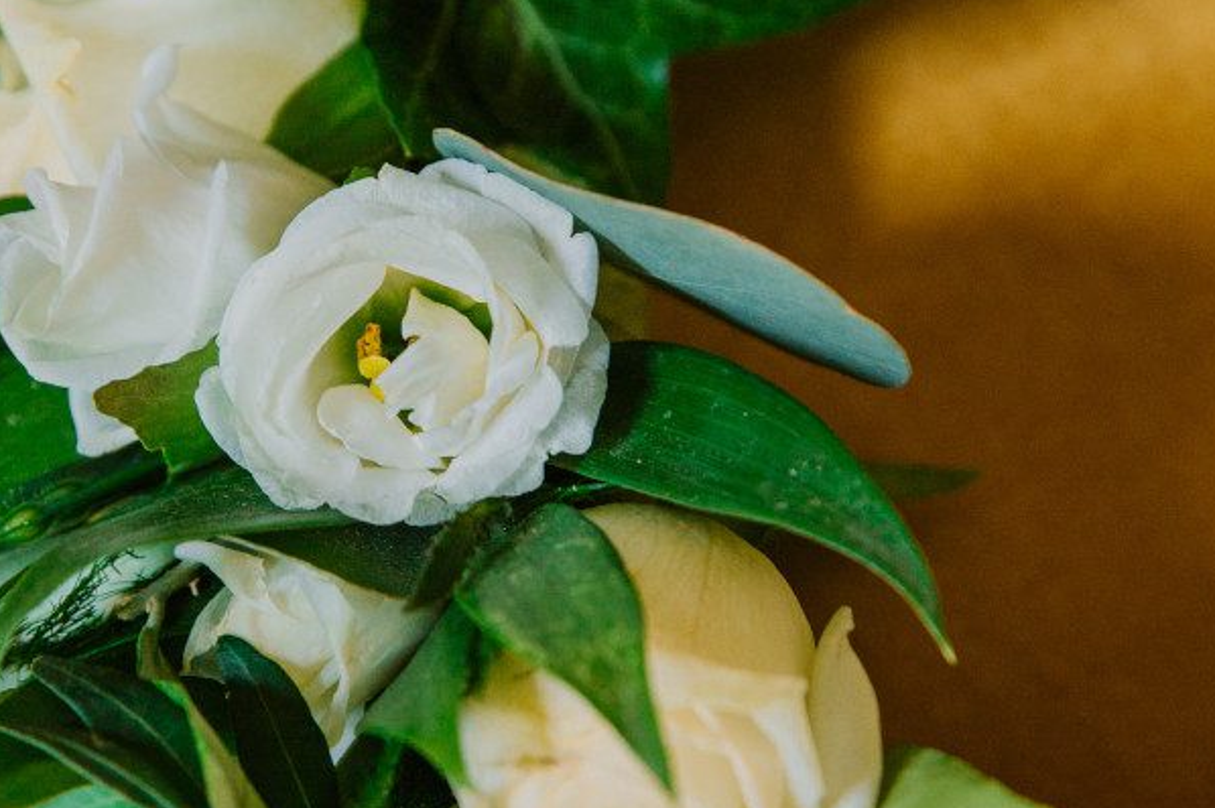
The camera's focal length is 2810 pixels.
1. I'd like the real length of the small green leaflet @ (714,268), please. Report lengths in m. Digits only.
0.064
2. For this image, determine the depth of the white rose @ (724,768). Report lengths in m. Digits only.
0.311
